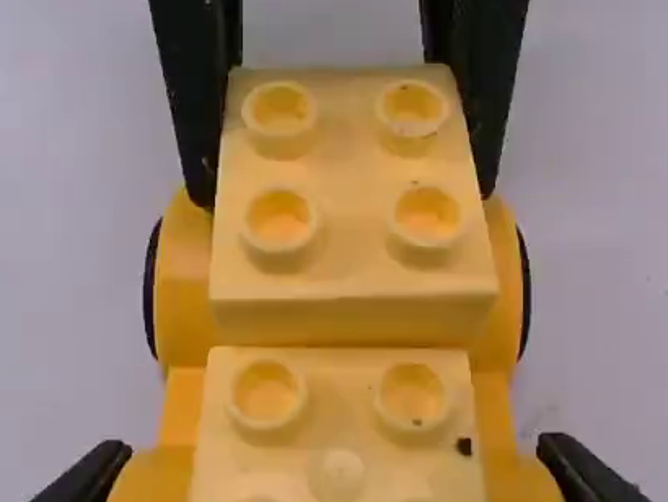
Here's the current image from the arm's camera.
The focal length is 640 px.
Out of point 566,92 and point 2,375, the one further from the camera is point 566,92.
The distance between the camera and point 378,51 comes out to 7 in.
From where the picture was taken, point 465,367 is about 3 in away.
Point 2,375 and point 566,92 are 6 in apart.
